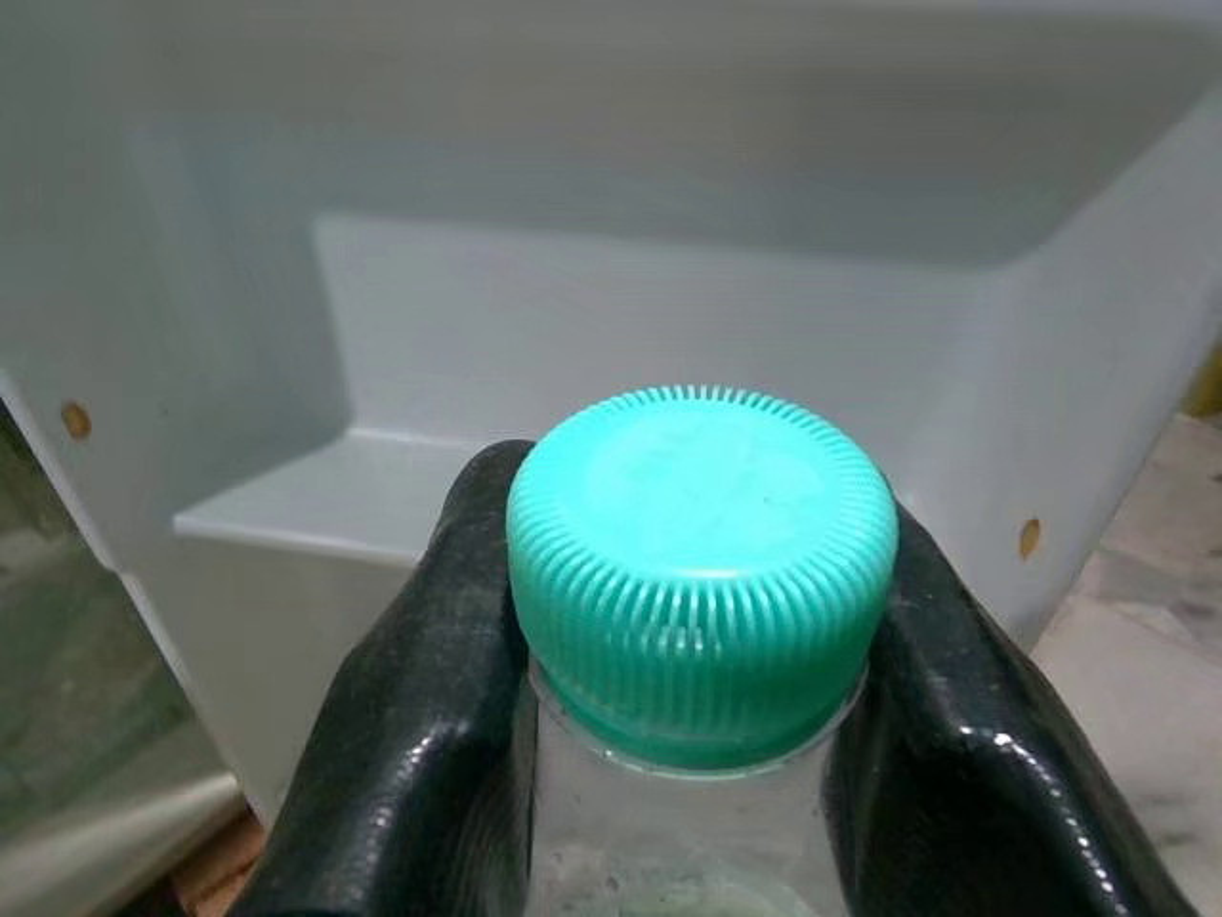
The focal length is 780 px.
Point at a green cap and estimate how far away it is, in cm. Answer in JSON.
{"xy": [701, 533], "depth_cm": 6.1}
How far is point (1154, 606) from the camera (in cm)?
112.8
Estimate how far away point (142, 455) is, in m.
0.309
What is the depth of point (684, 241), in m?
0.266
